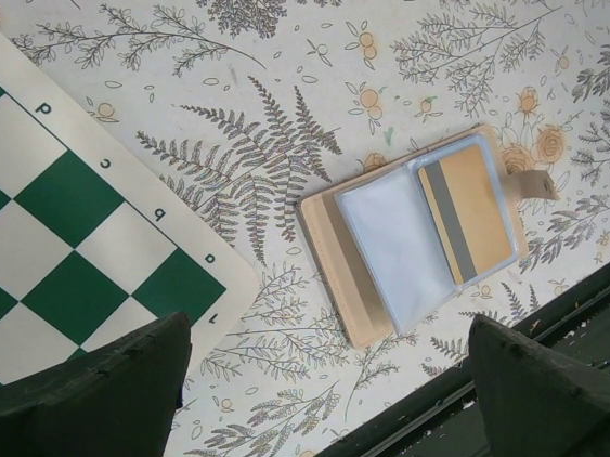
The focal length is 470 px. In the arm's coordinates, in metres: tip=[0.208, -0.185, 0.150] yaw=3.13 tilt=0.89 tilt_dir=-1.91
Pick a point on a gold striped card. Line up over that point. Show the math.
Gold striped card: pixel (466, 211)
Going straight down, the gripper lands at: (242, 286)
Error right in the image ≈ 0.152 m
Error up in the image ≈ 0.048 m
Image right, in the arm's axes = (cos(yaw), sin(yaw)) = (cos(3.13), sin(3.13)) = (-1.000, 0.012)
Image up, in the arm's axes = (-sin(yaw), cos(yaw)) = (-0.012, -1.000)
Move = error right × image right + error up × image up = 0.152 × (-1.000, 0.012) + 0.048 × (-0.012, -1.000) = (-0.153, -0.046) m
Target = tip + move = (0.208, -0.185) + (-0.153, -0.046) = (0.055, -0.231) m
Length of the move = √((-0.153)² + (-0.046)²) = 0.160 m
Lined up already (within 0.02 m)? 0.160 ≥ 0.02, so no
